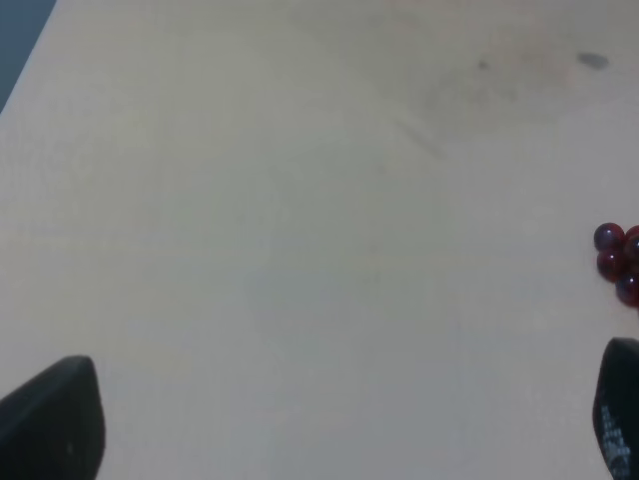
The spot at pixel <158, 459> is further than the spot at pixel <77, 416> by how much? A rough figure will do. That's about 202 millimetres.
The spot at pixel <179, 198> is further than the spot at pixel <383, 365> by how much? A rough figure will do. That's about 56 millimetres.
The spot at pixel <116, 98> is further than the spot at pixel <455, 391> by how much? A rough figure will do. That's about 106 millimetres.
